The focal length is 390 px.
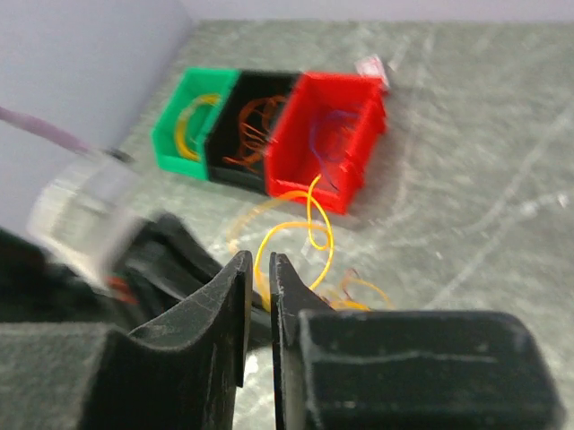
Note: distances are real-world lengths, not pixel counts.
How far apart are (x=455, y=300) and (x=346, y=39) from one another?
0.464 metres

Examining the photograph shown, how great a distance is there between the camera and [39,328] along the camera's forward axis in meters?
0.033

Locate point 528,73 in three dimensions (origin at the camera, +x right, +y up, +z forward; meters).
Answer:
(0.312, 0.183, 0.505)

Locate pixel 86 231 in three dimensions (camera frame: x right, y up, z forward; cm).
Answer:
(-10.8, -0.9, 20.5)

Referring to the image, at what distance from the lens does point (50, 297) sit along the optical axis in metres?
0.253

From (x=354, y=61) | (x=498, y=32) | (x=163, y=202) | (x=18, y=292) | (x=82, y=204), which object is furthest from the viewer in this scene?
(x=163, y=202)

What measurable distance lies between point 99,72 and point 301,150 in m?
0.473

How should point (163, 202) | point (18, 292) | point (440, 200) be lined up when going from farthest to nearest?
point (163, 202) → point (440, 200) → point (18, 292)

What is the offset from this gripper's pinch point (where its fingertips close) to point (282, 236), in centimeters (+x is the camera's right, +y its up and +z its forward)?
(0.4, -1.3, 40.5)

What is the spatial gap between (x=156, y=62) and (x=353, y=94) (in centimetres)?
52.4

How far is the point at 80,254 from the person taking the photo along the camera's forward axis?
20.8 centimetres

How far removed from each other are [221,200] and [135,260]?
40.5cm

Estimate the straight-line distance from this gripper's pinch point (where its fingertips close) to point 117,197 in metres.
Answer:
0.101

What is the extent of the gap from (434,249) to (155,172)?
512mm

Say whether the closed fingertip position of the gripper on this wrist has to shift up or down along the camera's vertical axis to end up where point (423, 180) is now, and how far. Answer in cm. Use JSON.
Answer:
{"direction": "up", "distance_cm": 6.2}

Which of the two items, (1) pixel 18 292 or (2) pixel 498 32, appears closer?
(1) pixel 18 292

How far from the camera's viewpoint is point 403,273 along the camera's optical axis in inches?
18.31

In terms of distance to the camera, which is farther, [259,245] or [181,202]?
[181,202]

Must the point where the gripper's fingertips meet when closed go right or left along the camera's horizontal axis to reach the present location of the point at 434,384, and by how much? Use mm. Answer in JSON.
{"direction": "right", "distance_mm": 22}

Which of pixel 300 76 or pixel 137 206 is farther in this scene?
pixel 137 206

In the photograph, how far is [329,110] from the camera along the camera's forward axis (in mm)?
585

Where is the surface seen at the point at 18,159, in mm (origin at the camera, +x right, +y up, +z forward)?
(-483, 101, 680)

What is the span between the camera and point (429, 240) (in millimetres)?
470

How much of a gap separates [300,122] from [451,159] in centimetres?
20.9

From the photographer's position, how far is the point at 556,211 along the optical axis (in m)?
0.426

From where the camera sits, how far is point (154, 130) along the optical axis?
2.126 ft

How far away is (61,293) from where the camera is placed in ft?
0.850
